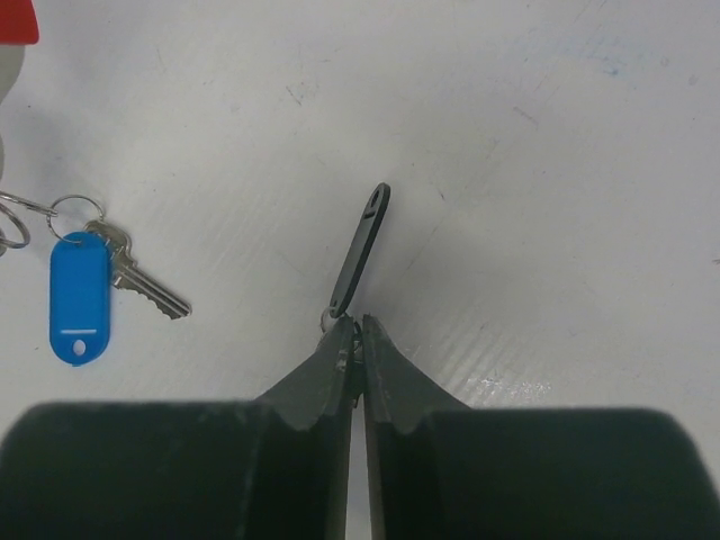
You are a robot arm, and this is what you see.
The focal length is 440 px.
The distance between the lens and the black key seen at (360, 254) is 0.156 meters.
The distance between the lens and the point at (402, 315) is 0.157 meters.
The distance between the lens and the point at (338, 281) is 0.159 meters.
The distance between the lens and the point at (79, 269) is 0.161 meters.
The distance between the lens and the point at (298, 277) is 0.160 meters.
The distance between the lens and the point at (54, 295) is 0.160 meters.
